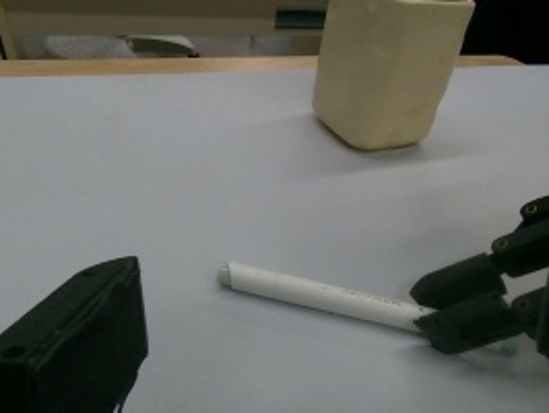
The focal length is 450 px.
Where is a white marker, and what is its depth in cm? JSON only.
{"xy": [285, 288], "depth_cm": 21.7}
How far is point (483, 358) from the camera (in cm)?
21.2
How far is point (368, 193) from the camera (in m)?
0.309
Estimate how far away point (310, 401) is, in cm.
18.3
